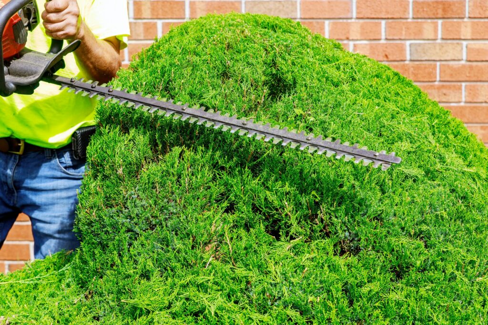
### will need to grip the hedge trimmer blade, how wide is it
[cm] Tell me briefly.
It's about 3 cm across.

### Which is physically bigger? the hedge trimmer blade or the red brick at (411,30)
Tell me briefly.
It'd be the hedge trimmer blade.

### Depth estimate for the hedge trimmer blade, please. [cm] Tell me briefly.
I'd say 146 cm.

